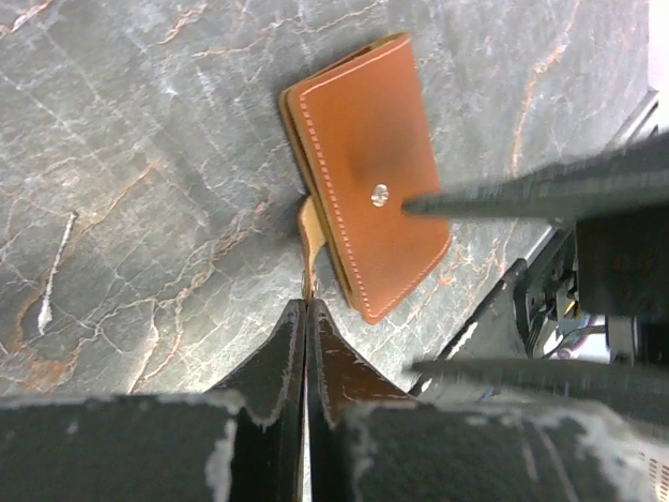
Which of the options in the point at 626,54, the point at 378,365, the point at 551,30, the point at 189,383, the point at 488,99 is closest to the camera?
the point at 189,383

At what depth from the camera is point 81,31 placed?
12.1cm

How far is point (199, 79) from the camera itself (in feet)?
0.48

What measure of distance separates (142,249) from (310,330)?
63 millimetres

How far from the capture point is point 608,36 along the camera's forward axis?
42.2 cm

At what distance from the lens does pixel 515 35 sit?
0.972 feet

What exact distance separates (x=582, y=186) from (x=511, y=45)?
0.20 metres

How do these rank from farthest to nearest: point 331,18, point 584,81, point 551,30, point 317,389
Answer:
point 584,81
point 551,30
point 331,18
point 317,389

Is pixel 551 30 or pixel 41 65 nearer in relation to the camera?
pixel 41 65

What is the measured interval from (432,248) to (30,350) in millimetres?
170

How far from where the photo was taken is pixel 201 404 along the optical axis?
1.30 inches

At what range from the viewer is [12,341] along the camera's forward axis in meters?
0.12

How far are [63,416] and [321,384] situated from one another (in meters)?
0.05

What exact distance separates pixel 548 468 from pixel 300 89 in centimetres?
15.0

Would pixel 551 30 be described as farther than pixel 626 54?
No

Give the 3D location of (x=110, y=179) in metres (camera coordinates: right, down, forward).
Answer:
(-0.065, -0.021, 0.132)

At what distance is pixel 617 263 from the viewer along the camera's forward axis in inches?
6.69

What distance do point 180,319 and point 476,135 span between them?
0.21m

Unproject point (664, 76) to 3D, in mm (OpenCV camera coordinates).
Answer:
(389, -207, 563)

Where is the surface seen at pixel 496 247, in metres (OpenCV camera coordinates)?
(0.108, -0.002, 0.316)

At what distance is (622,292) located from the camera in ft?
0.55

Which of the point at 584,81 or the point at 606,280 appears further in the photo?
the point at 584,81

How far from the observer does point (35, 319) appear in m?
0.12
